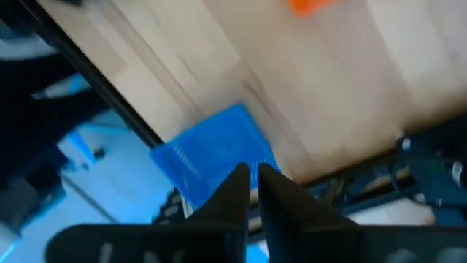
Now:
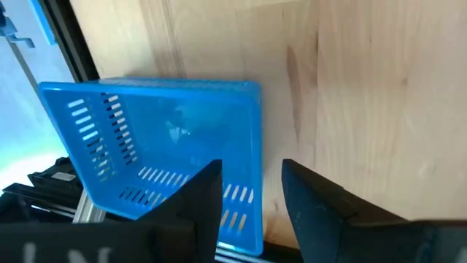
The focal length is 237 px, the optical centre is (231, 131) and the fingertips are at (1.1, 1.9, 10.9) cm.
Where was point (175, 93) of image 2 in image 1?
[205, 125]
